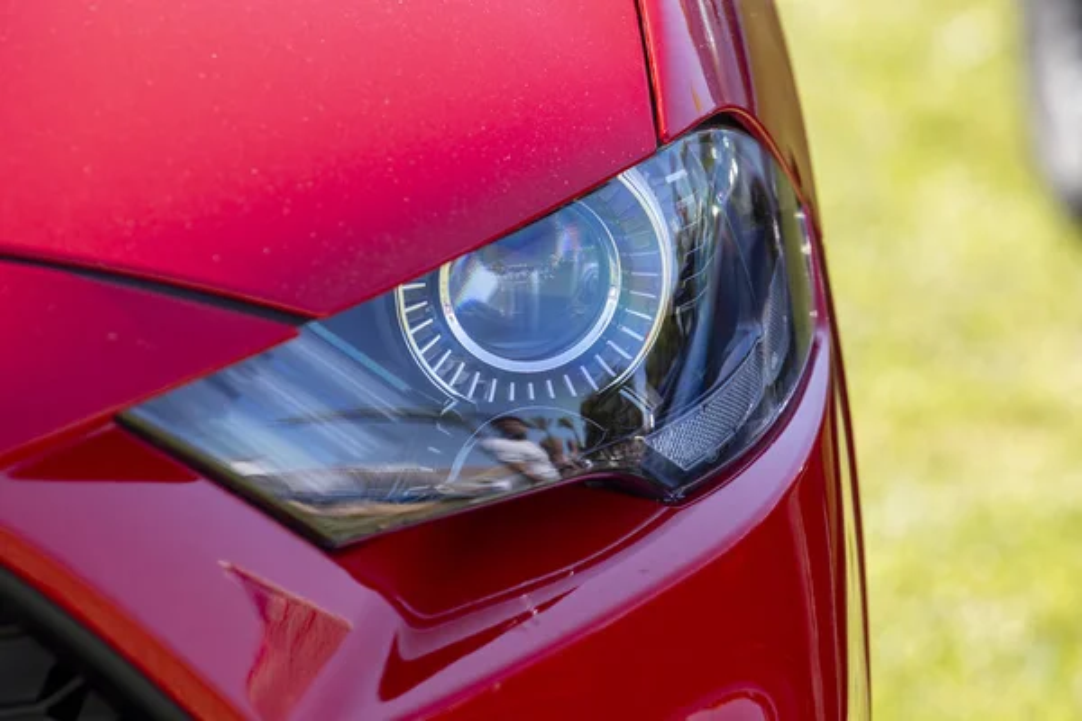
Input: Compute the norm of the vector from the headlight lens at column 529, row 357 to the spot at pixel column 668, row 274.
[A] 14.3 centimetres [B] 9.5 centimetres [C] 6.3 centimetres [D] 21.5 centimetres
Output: B
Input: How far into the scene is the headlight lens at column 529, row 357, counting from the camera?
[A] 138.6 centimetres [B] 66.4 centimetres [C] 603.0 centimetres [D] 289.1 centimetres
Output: A
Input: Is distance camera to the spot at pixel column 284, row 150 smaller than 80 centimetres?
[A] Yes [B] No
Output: B
